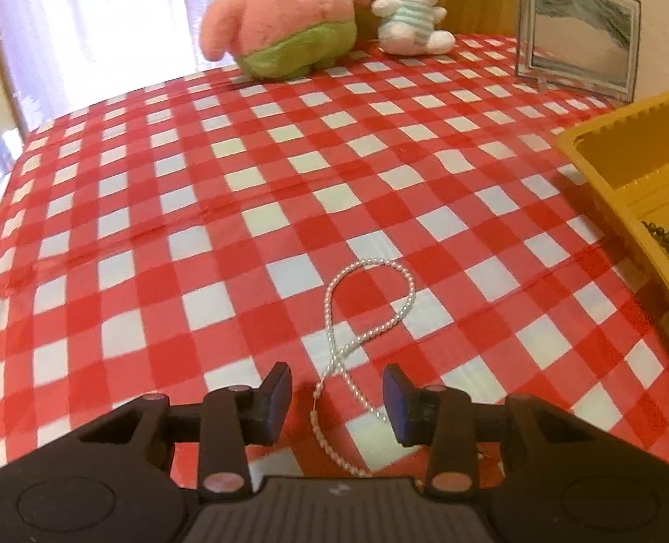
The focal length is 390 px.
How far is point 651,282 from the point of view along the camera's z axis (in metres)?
0.220

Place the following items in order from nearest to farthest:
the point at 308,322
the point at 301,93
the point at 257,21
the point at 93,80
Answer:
1. the point at 308,322
2. the point at 257,21
3. the point at 301,93
4. the point at 93,80

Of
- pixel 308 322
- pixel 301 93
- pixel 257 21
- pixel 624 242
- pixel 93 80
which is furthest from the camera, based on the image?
pixel 93 80

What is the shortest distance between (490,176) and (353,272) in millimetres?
153

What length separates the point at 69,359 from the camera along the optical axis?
0.186 metres

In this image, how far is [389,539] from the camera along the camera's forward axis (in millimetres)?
47

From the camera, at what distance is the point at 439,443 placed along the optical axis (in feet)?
0.239

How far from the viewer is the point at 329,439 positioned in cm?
16.6

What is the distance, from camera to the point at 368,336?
0.658ft

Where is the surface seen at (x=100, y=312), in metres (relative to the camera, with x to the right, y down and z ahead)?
(-0.144, 0.025, 0.209)

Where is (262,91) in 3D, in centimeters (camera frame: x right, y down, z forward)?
(-8.1, -20.3, 40.1)

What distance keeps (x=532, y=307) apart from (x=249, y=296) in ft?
0.551

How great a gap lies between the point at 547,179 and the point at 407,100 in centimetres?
17.2

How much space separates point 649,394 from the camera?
0.546 ft

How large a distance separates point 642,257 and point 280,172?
0.280m

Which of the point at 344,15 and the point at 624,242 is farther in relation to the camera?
the point at 344,15

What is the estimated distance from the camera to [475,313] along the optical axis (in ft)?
0.696

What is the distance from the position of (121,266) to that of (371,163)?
0.204 m

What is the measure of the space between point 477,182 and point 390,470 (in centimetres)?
22.5

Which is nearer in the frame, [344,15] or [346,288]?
[346,288]

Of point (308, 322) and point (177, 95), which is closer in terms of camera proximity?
point (308, 322)

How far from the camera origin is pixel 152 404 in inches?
3.44

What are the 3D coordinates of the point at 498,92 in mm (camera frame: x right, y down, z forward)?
(199, -219, 409)
